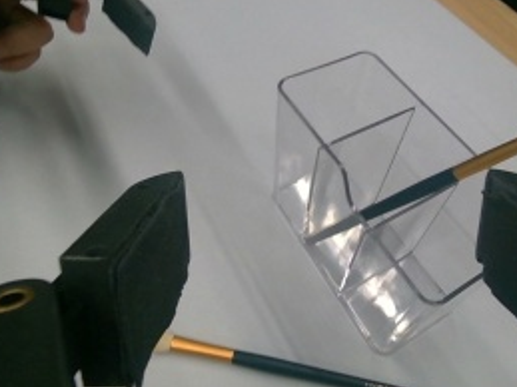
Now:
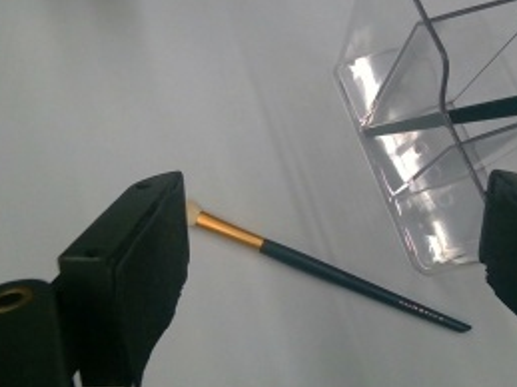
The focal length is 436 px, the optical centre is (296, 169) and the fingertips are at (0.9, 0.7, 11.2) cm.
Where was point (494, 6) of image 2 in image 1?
[371, 128]
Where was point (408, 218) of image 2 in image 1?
[357, 307]
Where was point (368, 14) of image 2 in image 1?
[288, 148]
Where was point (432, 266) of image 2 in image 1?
[387, 346]
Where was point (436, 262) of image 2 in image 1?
[390, 342]
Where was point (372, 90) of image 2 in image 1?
[304, 206]
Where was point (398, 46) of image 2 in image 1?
[311, 168]
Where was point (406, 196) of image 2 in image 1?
[351, 289]
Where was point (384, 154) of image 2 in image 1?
[326, 257]
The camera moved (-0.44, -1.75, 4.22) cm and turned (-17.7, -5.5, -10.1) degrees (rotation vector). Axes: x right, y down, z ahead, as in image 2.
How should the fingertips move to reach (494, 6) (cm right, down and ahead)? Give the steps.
Same point in image 1: (371, 128)
Lens distortion: small
With the camera's turn undone = (371, 128) rotated by (17.7, 5.5, 10.1) degrees = (442, 1)
Shift in x = 442 - 494 = -52 px
Pixels from centre = 442 - 296 = 146 px
Depth = (focal length × move right - pixels from centre × move ahead) / shift = (436 × (-0.44) - 146 × 4.22) / (-52) = (-191.84 - 616.12) / (-52) = -807.96 / (-52) = 15.5 cm
Right of the camera = (x - centre x) × depth / focal length = (494 - 296) × 15.5 / 436 = 7.0 cm
Down from the camera = (y - centre y) × depth / focal length = (6 - 169) × 15.5 / 436 = -5.8 cm
From the fingertips = (right, down, depth) - fingertips = (7.0, -5.8, 15.5) - (0.9, 0.7, 11.2) = (6.1, -6.5, 4.3) cm
Between the fingers? no
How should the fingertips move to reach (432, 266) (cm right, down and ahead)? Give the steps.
Same point in image 1: (387, 346)
Lens distortion: small
With the camera's turn undone = (387, 346) rotated by (17.7, 5.5, 10.1) degrees = (403, 221)
Shift in y = 221 - 266 = -45 px
Pixels from centre = 221 - 169 = 52 px
Depth = (focal length × move down - pixels from centre × move ahead) / shift = (436 × (-1.75) - 52 × 4.22) / (-45) = (-763 - 219.44) / (-45) = -982.44 / (-45) = 21.8 cm
Right of the camera = (x - centre x) × depth / focal length = (432 - 296) × 21.8 / 436 = 6.8 cm
Down from the camera = (y - centre y) × depth / focal length = (266 - 169) × 21.8 / 436 = 4.8 cm
From the fingertips = (right, down, depth) - fingertips = (6.8, 4.8, 21.8) - (0.9, 0.7, 11.2) = (5.9, 4.1, 10.6) cm
Between the fingers? no
